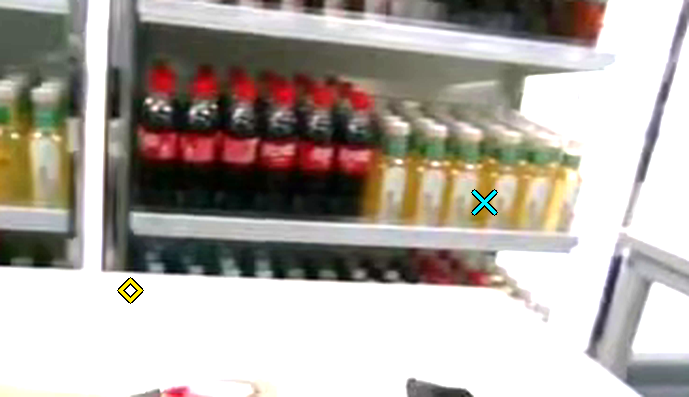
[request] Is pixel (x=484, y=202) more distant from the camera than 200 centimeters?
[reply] No
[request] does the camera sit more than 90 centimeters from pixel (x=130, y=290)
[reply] No
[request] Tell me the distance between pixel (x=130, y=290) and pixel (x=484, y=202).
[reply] 81.9 centimeters
